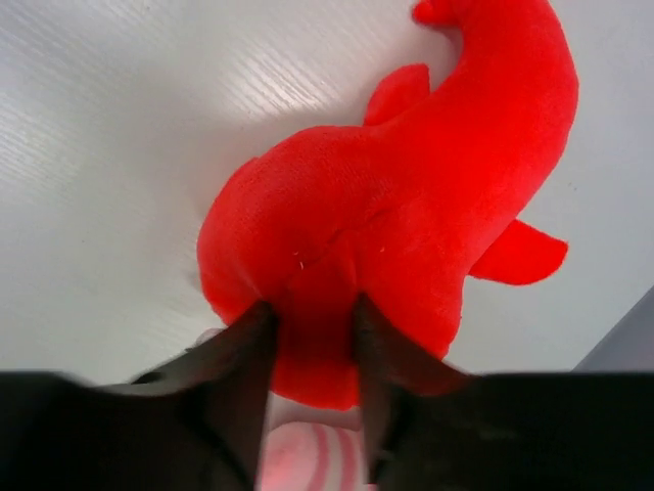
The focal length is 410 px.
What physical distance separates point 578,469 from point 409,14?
208mm

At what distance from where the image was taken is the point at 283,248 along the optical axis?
12.9 cm

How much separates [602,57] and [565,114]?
0.365ft

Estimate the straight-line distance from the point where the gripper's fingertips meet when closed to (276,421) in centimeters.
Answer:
15.0

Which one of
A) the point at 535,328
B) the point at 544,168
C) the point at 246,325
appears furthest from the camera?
the point at 535,328

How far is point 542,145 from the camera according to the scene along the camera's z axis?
15.4cm

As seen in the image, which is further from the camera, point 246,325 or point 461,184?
point 461,184

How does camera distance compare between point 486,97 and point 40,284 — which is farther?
point 40,284

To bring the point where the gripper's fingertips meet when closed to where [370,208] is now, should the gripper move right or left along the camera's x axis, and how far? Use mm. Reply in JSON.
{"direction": "right", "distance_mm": 19}

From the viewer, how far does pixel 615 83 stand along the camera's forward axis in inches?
9.37

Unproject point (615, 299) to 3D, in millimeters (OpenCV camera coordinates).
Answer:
(227, 40, 317)

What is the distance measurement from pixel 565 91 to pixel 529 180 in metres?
0.037

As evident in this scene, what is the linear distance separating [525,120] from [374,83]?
0.079 meters

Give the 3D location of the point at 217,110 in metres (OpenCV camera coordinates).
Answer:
(-0.052, -0.063, 0.186)

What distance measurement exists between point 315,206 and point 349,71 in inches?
3.84

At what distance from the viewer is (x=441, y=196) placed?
0.482 feet

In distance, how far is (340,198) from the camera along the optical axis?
0.436 ft

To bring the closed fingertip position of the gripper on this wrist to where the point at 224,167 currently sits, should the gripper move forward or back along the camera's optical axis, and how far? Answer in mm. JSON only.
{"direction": "forward", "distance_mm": 48}

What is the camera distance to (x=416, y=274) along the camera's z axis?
14.3 centimetres

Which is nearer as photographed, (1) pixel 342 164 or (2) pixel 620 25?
(1) pixel 342 164

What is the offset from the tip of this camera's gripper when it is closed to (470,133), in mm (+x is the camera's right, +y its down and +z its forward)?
(58, -62, 2)

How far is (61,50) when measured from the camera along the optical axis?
0.162 metres

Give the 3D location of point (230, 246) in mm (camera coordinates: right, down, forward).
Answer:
(-32, -1, 133)

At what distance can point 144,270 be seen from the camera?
0.677 feet

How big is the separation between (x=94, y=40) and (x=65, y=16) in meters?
0.012

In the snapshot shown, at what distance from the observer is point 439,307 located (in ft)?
0.483

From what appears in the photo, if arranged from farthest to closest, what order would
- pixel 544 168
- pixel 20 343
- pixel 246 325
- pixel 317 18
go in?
pixel 20 343 → pixel 317 18 → pixel 544 168 → pixel 246 325
